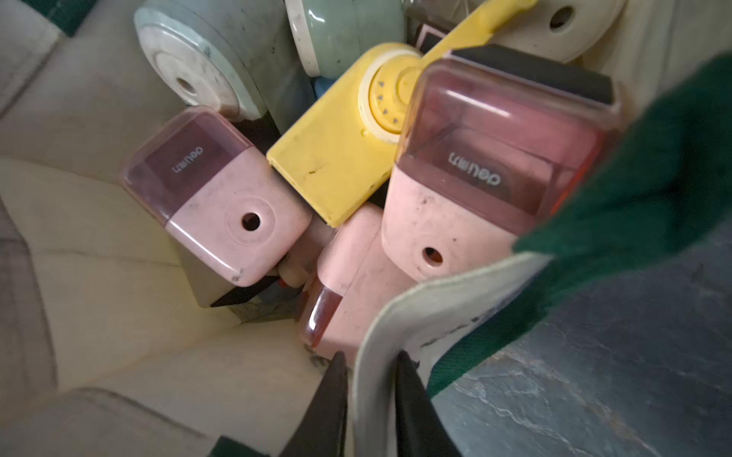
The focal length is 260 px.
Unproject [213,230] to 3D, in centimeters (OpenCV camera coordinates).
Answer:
(-7.0, 0.3, 11.6)

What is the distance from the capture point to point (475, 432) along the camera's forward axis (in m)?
0.191

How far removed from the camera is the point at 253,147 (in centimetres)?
12.4

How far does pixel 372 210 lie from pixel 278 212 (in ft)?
0.147

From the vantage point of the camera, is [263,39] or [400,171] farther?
[263,39]

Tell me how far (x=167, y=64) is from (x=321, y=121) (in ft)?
0.292

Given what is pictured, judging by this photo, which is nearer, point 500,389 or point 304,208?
point 304,208

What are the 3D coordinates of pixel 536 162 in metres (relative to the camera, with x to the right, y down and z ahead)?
(0.046, -0.015, 0.069)

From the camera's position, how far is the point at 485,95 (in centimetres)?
7.0

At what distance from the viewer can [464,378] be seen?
0.666ft

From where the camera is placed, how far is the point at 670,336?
16.7cm

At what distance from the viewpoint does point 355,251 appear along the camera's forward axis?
0.400 feet

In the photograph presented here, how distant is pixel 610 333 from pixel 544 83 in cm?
19.7

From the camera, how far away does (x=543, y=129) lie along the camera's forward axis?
0.066m

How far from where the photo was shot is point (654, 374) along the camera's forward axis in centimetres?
16.6

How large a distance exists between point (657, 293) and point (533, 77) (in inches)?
8.05

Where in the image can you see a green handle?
(633, 178)
